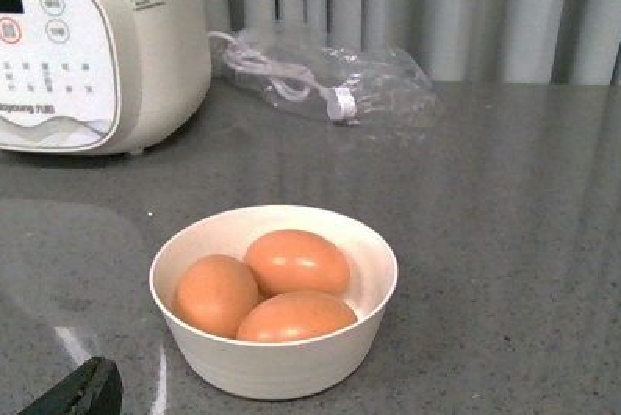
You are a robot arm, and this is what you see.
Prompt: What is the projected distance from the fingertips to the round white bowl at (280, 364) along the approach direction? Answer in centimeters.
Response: 12.7cm

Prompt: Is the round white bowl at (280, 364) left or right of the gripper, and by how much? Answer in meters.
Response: left by 0.021m

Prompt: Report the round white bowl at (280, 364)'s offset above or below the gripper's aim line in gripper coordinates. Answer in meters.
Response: down by 0.111m

